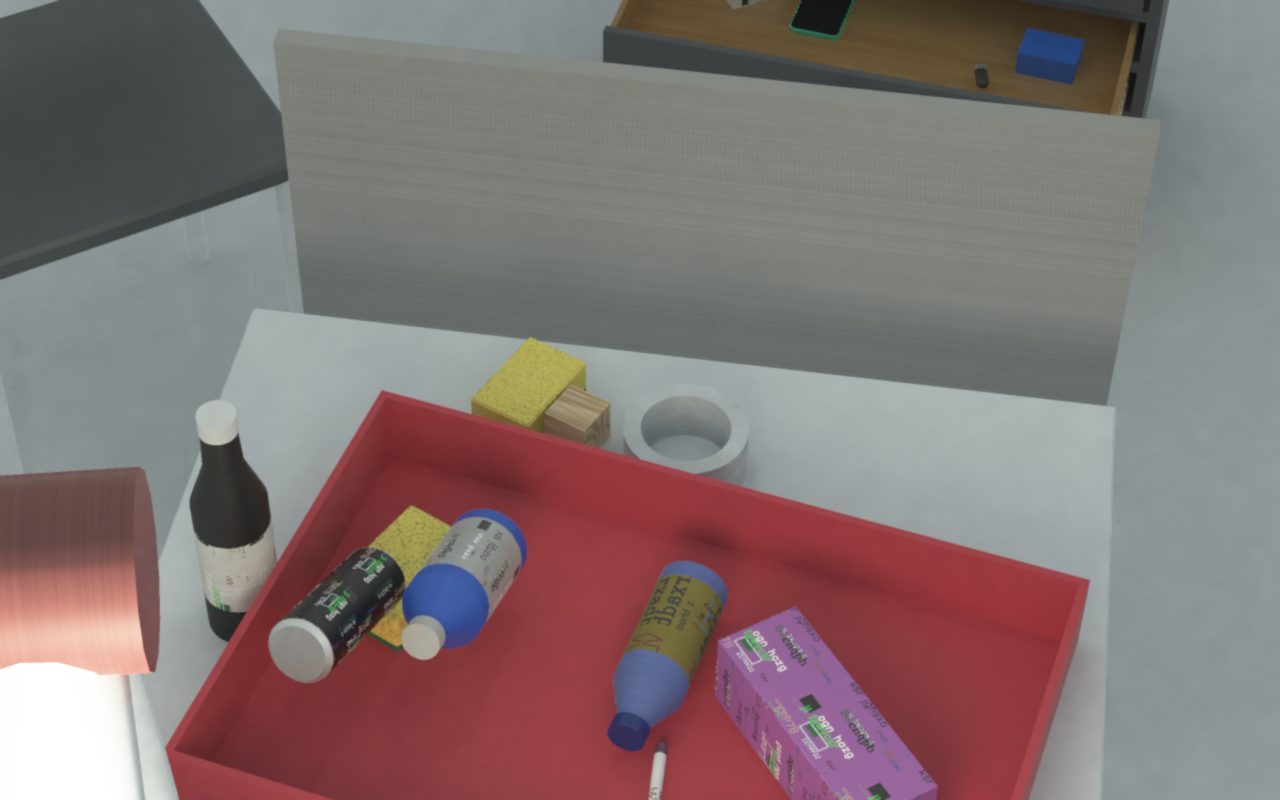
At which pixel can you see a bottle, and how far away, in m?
[229, 521], 1.972 m

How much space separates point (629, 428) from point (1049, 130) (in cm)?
46.2

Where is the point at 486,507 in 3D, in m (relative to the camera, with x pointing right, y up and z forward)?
(-0.128, -0.090, 2.174)

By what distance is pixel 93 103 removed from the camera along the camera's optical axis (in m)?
3.021

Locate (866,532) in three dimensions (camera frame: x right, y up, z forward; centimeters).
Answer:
(18.0, -10.5, 207.1)

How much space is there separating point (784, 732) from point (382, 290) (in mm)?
795

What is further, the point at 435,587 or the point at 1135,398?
the point at 1135,398

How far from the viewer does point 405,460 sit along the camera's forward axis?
2209 millimetres

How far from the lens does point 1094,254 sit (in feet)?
7.794

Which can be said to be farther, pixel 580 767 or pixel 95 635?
pixel 580 767

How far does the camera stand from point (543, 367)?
7.350 ft

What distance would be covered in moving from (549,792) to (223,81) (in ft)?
4.390

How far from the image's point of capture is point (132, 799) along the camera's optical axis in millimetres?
1227

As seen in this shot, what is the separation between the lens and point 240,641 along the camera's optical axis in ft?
6.498

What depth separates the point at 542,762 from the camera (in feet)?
6.530

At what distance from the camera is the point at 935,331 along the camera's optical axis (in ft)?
8.114

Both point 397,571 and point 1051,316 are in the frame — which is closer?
point 397,571

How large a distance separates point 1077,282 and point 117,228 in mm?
1093

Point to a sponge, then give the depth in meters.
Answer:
[528,385], 2.225 meters
